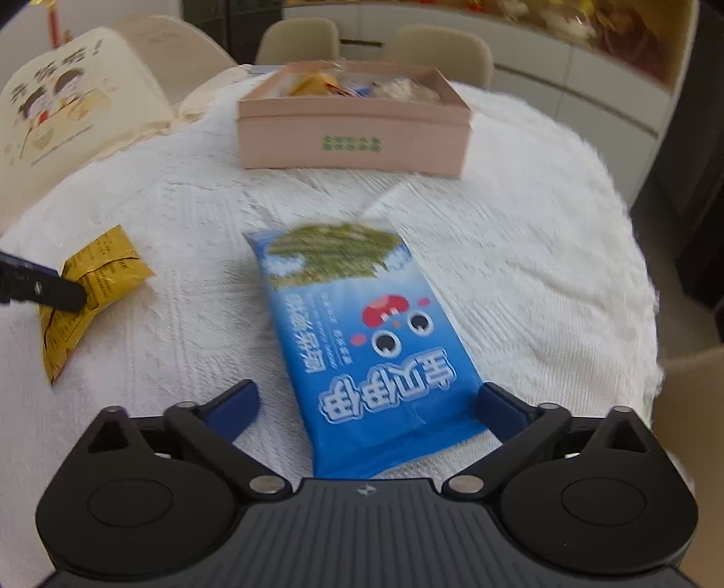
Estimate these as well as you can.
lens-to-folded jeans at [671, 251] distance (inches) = Folded jeans not found
3D dist the blue seaweed snack packet at [362, 344] to point [435, 449] (inches) = 2.0
